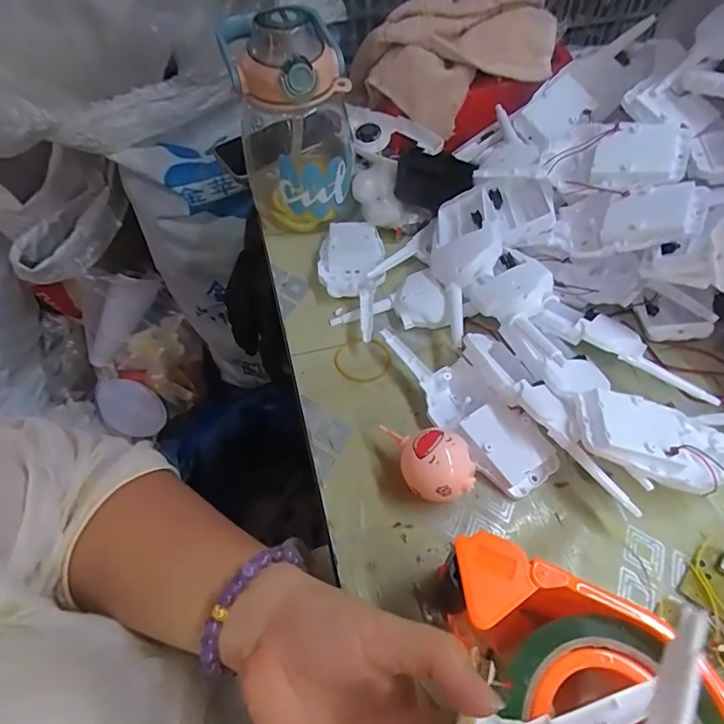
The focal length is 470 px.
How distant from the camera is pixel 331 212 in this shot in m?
0.494

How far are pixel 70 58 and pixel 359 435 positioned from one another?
746 millimetres

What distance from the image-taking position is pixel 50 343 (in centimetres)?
117.2

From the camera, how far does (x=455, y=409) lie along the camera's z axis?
0.374m

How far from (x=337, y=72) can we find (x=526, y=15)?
0.207 meters

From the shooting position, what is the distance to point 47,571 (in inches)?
10.62

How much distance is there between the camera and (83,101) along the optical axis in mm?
617

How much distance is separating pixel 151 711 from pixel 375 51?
560 millimetres

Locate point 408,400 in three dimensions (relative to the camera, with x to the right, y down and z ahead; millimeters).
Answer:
(38, 32, 383)

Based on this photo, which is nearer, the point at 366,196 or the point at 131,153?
the point at 366,196

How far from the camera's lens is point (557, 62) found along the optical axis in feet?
1.583

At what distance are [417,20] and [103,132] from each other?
0.436m

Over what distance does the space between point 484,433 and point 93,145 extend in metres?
0.649

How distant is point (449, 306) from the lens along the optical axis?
1.335 ft

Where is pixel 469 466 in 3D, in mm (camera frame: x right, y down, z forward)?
(71, 69, 308)

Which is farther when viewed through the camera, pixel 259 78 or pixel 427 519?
pixel 259 78

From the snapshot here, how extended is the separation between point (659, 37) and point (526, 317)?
1.118ft

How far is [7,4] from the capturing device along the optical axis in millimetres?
603

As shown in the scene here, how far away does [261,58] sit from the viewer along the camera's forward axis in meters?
0.395

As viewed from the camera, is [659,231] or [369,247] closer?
[659,231]

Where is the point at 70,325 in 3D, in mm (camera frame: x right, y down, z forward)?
(-703, -88, 1149)

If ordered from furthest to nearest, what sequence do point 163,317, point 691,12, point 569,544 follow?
point 163,317 → point 691,12 → point 569,544

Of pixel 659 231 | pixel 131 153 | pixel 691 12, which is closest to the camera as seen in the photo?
pixel 659 231
